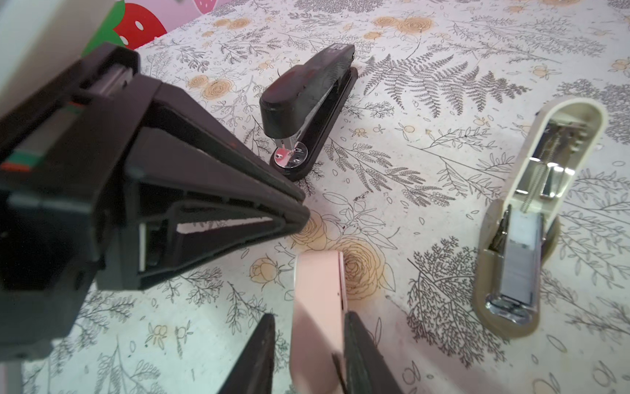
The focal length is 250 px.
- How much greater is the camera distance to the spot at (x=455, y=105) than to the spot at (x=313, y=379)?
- 0.129m
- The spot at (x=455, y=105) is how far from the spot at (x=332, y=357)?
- 0.221m
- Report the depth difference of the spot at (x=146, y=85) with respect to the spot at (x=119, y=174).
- 0.025m
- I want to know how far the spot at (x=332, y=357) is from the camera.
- 0.099m
